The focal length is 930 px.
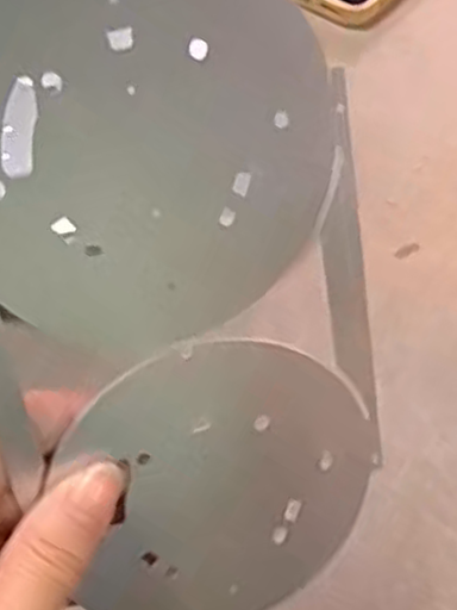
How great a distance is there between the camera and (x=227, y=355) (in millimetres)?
242

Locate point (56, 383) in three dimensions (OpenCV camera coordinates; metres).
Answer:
(-0.043, 0.019, 0.228)

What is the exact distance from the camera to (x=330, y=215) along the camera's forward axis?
0.24 metres

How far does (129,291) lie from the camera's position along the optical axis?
0.742ft

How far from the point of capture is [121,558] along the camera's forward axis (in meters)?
0.25

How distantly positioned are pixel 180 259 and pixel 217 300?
0.60 inches

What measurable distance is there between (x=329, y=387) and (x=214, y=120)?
8.2 cm

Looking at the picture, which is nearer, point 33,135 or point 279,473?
point 33,135

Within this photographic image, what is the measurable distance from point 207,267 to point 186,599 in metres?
0.10

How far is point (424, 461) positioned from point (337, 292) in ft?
0.48

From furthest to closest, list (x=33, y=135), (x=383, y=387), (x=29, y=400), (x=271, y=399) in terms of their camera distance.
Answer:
(x=383, y=387), (x=271, y=399), (x=29, y=400), (x=33, y=135)

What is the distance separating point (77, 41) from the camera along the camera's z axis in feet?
0.66

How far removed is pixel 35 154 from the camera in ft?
0.68

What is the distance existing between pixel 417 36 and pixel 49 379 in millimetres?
378

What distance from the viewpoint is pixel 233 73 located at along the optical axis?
216mm

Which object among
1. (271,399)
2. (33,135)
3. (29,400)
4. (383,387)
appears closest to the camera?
(33,135)

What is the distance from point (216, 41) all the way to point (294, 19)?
0.02 m

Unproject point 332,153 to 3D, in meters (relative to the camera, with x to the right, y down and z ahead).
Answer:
(0.026, -0.037, 0.231)

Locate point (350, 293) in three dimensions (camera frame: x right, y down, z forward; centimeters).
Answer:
(3.3, -0.3, 24.9)

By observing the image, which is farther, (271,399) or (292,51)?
(271,399)

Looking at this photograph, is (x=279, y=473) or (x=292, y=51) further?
(x=279, y=473)

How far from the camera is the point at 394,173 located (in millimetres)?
459

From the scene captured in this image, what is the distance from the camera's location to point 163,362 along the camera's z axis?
0.773 feet
